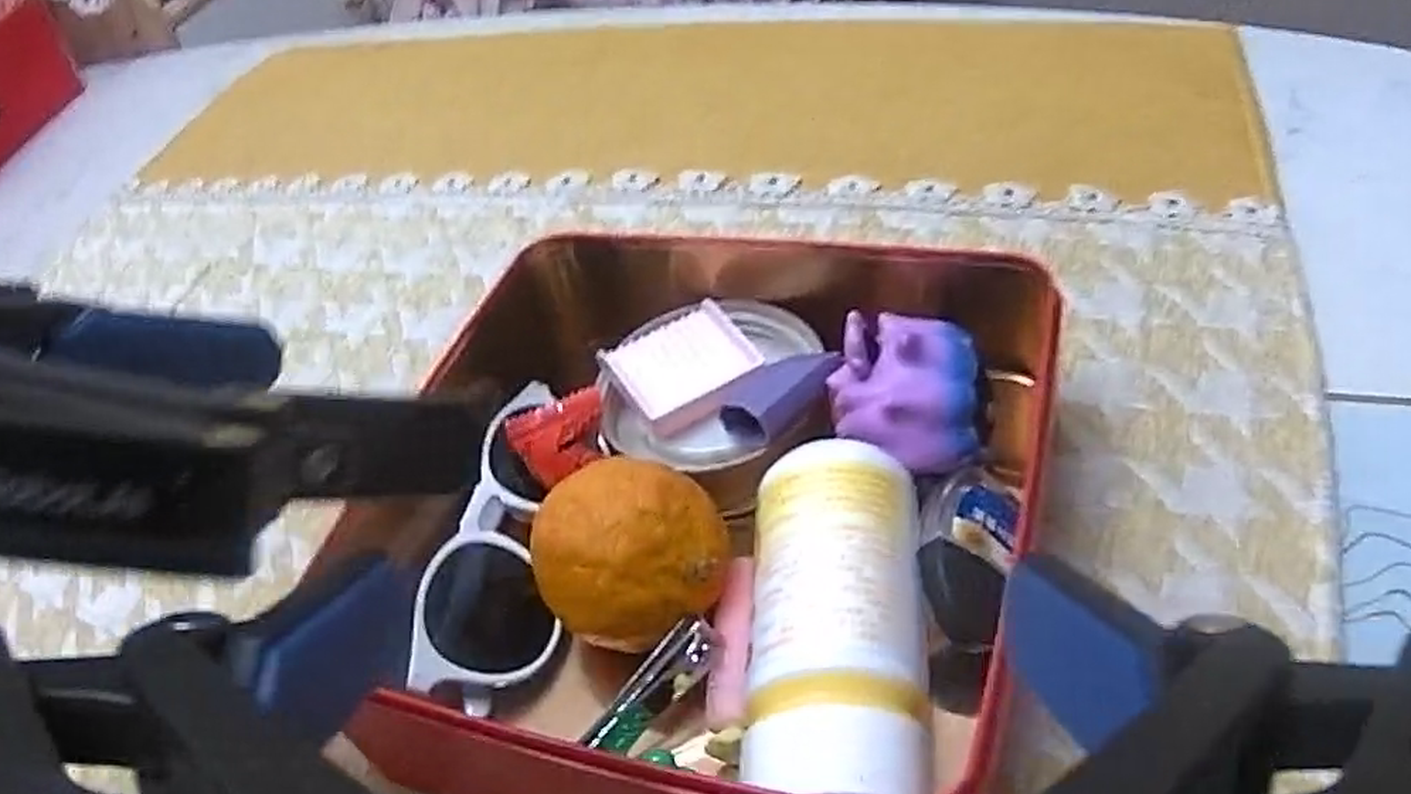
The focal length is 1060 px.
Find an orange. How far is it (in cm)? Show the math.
Pixel: (626, 539)
Edge pixels: (546, 603), (707, 497)
Span in the image = √((707 - 546)² + (603 - 497)²) = 193 px
Real span ≈ 5.3 cm
Depth = focal length × real span / span in the image = 1060 × 5.3 / 193 = 29.1 cm
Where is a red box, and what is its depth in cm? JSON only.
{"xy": [539, 781], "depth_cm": 23.4}
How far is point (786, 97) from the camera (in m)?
0.54
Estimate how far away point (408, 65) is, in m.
0.68
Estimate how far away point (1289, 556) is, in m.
0.28
